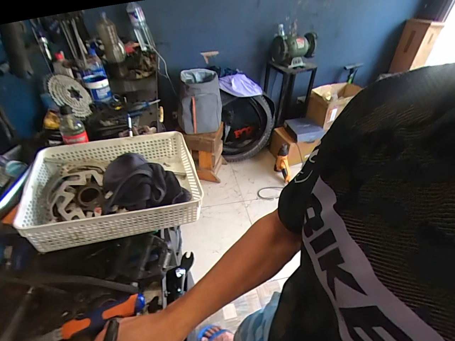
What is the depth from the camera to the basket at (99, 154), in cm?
56.5
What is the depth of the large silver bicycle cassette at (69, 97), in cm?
97.5
